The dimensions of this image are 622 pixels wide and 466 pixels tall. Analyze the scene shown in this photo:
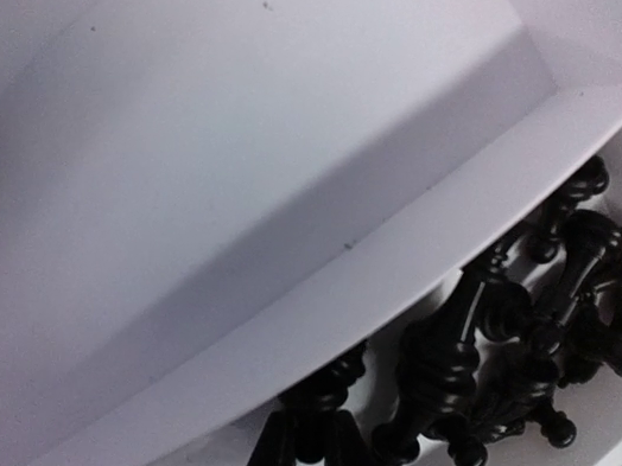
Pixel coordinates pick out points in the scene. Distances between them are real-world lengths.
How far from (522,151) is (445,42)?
0.098 feet

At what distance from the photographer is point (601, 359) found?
3.22 inches

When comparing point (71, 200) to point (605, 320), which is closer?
point (71, 200)

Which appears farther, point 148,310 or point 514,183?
point 148,310

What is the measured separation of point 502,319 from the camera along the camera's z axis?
0.09 meters

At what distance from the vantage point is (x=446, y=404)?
80 millimetres

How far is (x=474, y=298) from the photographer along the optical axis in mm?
77

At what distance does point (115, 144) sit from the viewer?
2.98 inches

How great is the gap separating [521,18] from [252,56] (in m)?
0.07

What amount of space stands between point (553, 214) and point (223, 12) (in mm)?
85

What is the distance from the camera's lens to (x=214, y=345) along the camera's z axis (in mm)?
87

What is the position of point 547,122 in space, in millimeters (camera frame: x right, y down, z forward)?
(51, -23, 74)

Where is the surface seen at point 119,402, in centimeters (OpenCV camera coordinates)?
(-4.9, 4.4, 8.9)

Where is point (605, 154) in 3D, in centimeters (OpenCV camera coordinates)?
(7.6, -2.0, 8.4)

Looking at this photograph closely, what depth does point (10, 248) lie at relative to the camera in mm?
77

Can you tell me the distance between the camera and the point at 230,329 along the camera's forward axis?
0.09 metres

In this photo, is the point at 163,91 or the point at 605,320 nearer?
the point at 163,91

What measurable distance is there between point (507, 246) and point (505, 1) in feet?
0.19

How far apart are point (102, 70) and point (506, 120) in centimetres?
9.1

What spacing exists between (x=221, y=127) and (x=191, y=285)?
34mm

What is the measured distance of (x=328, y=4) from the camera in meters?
0.07
